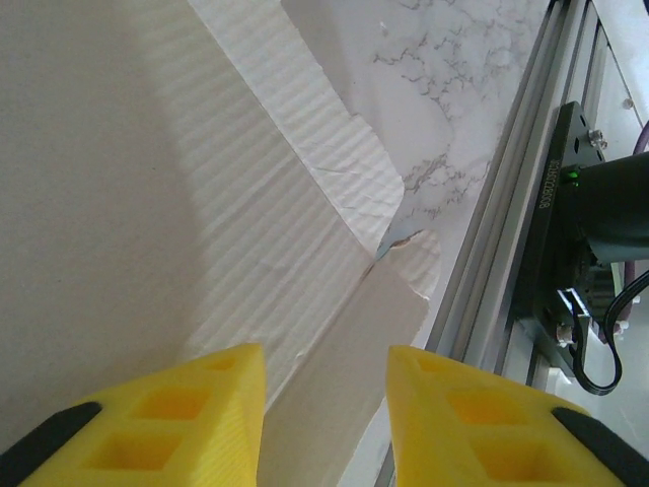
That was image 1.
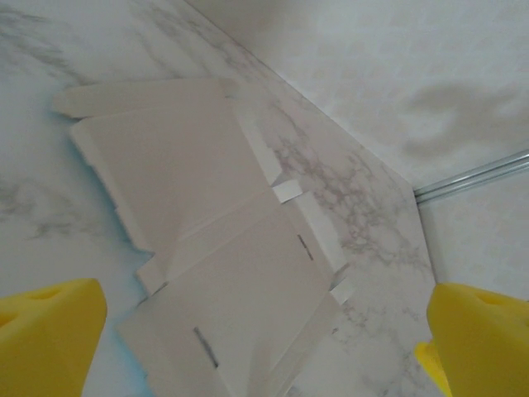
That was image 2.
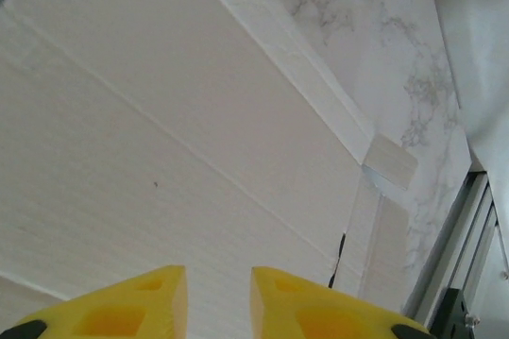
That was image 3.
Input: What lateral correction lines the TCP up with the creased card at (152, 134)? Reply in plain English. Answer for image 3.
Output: Looks like 2.6 cm left.
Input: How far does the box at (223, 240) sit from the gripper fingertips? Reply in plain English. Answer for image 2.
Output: Roughly 24.7 cm.
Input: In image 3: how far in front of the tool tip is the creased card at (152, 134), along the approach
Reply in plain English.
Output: About 5.8 cm, forward only.
